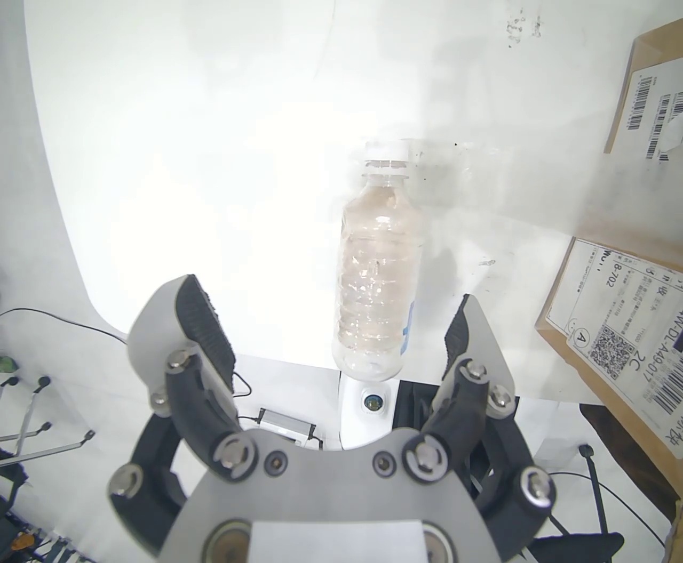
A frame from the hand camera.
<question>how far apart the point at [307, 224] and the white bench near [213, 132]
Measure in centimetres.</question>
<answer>10.6 cm</answer>
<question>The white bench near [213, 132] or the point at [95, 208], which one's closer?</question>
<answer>the white bench near [213, 132]</answer>
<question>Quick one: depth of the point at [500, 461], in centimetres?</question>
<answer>7.3 cm</answer>
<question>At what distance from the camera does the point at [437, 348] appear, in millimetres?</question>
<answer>265 mm</answer>
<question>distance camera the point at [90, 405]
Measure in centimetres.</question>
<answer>144.3 cm</answer>
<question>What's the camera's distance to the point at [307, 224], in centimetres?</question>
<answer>22.6 cm</answer>
